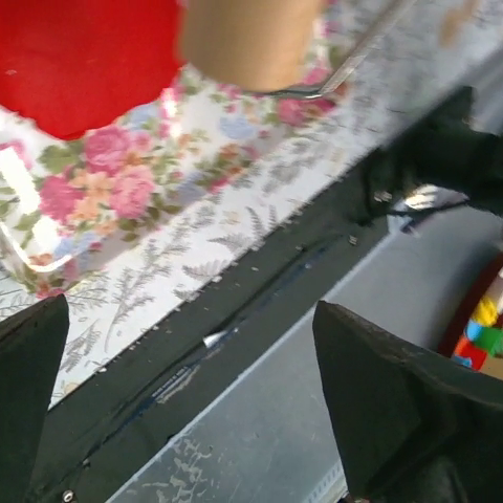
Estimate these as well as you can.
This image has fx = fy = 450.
[INFO] the red dough near column 79, row 62 left or right of hand: left
[INFO] axial distance tip to the red dough near column 79, row 62: 146mm
